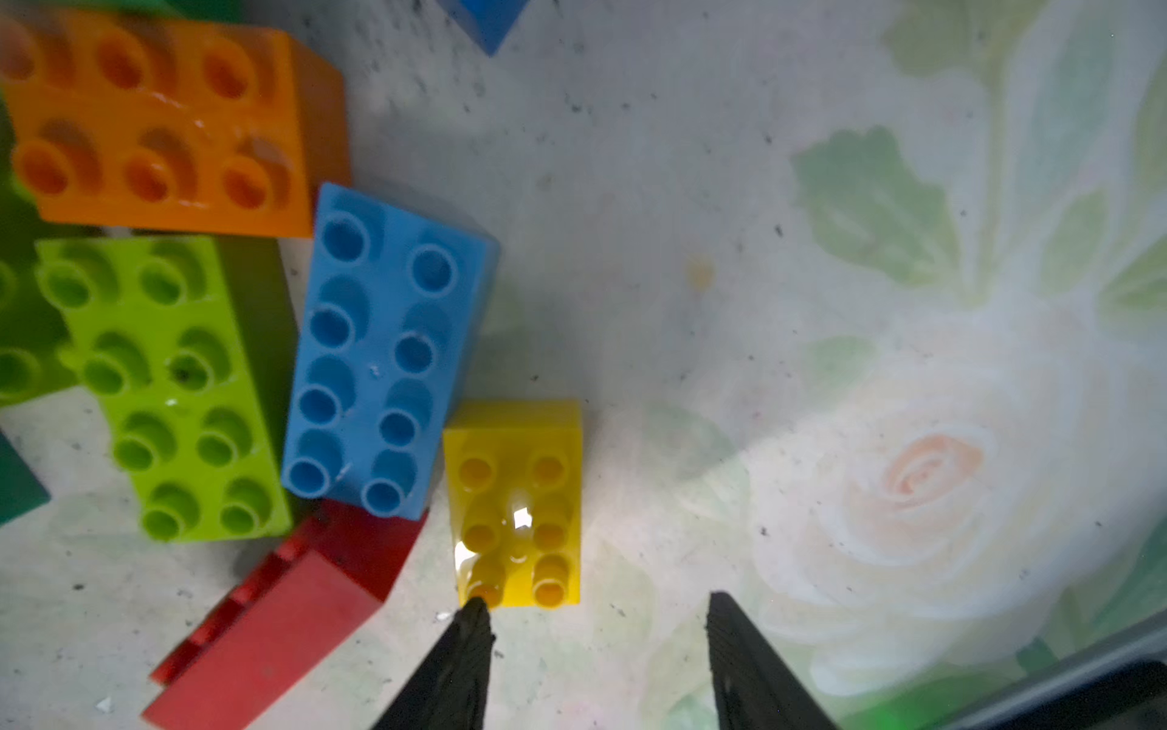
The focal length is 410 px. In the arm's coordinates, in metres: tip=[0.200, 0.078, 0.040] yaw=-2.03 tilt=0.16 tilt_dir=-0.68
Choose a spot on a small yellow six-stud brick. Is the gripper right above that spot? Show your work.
Small yellow six-stud brick: pixel (515, 506)
Going straight down, the gripper lands at: (588, 520)
Gap right in the image ≈ -0.019 m
Gap up in the image ≈ 0.018 m
Image right, in the arm's axes = (cos(yaw), sin(yaw)) = (cos(-2.03), sin(-2.03)) = (-0.443, -0.896)
Image up, in the arm's axes = (-sin(yaw), cos(yaw)) = (0.896, -0.443)
Move = gap right × image right + gap up × image up = -0.019 × (-0.443, -0.896) + 0.018 × (0.896, -0.443) = (0.025, 0.009) m
Target = tip + move = (0.200, 0.078) + (0.025, 0.009) = (0.225, 0.087) m
Length of the move = √(0.025² + 0.009²) = 0.027 m
Lined up (within 0.02 m)? 0.027 ≥ 0.02, so no
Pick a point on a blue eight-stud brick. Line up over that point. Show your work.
Blue eight-stud brick: pixel (384, 354)
Going straight down, the gripper lands at: (588, 520)
Gap right in the image ≈ -0.045 m
Gap up in the image ≈ 0.055 m
Image right, in the arm's axes = (cos(yaw), sin(yaw)) = (cos(-2.03), sin(-2.03)) = (-0.443, -0.896)
Image up, in the arm's axes = (-sin(yaw), cos(yaw)) = (0.896, -0.443)
Move = gap right × image right + gap up × image up = -0.045 × (-0.443, -0.896) + 0.055 × (0.896, -0.443) = (0.069, 0.016) m
Target = tip + move = (0.200, 0.078) + (0.069, 0.016) = (0.269, 0.094) m
Length of the move = √(0.069² + 0.016²) = 0.071 m
Lined up before moving (within 0.02 m)? 0.071 ≥ 0.02, so no
